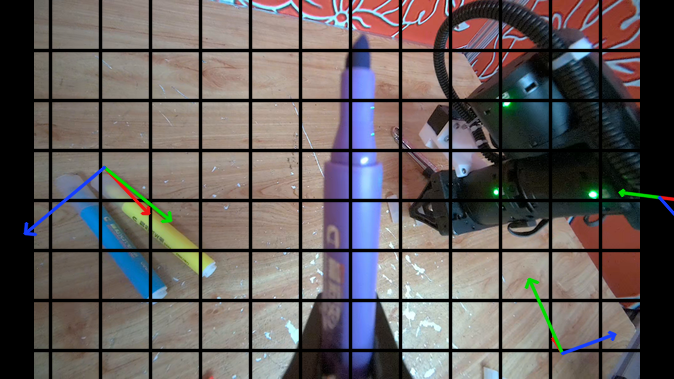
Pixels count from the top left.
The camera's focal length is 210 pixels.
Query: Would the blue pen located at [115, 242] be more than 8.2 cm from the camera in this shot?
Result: yep
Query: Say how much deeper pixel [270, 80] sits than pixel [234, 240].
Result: roughly 10.5 cm
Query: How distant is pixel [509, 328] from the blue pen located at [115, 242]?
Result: roughly 47.9 cm
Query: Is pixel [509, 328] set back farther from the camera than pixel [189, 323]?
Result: yep
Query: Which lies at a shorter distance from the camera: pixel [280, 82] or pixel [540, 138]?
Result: pixel [540, 138]
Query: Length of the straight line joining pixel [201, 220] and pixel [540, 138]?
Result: roughly 30.5 cm
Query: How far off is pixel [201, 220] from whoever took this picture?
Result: roughly 22.4 cm
